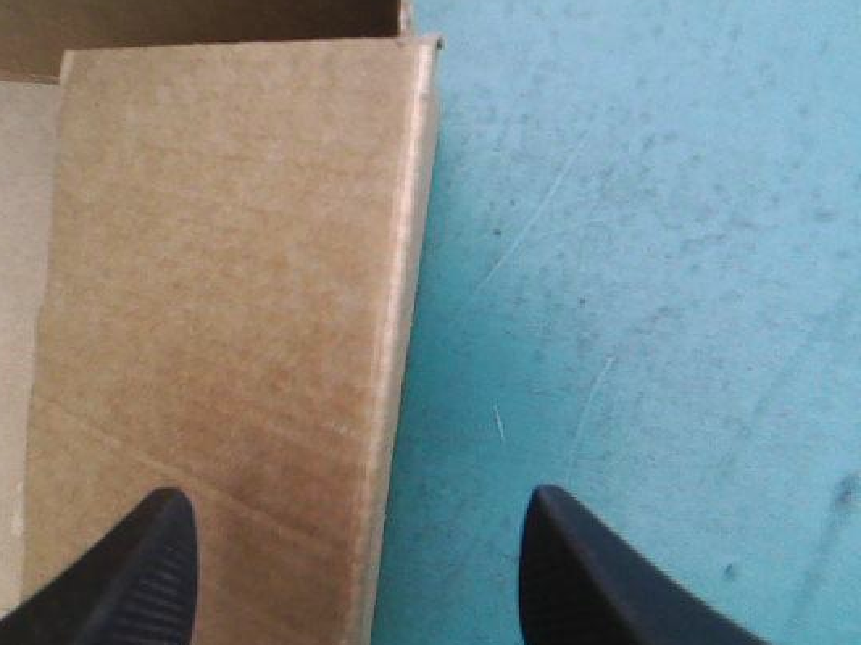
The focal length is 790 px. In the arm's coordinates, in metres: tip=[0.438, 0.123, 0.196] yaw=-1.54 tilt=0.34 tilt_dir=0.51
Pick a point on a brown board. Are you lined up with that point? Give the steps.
Brown board: at (231, 308)
Where the gripper would land: (363, 518)
Offset right in the image: about -0.028 m
Offset up in the image: about 0.035 m
Image right, in the arm's axes = (cos(yaw), sin(yaw)) = (cos(-1.54), sin(-1.54)) = (0.031, -1.000)
Image up, in the arm's axes = (-sin(yaw), cos(yaw)) = (1.000, 0.031)
Move = offset right * image right + offset up * image up = -0.028 * (0.031, -1.000) + 0.035 * (1.000, 0.031) = (0.034, 0.029) m
New position = tip + move = (0.438, 0.123) + (0.034, 0.029) = (0.472, 0.152) m
Length of the move = sqrt(0.034^2 + 0.029^2) = 0.045 m
Lined up (within 0.02 m)? 0.045 >= 0.02, so no
